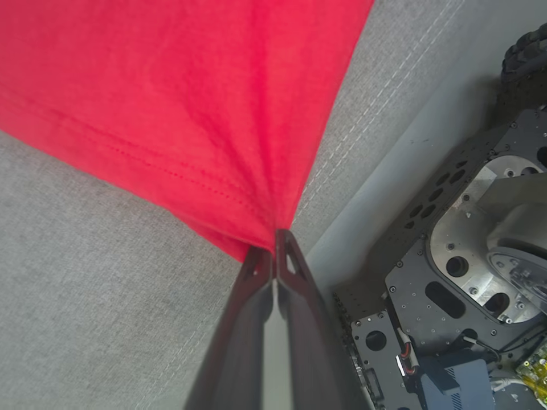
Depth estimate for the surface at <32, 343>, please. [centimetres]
14.0 cm
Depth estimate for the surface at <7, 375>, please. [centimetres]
14.0 cm
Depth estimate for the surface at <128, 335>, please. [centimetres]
14.5 cm
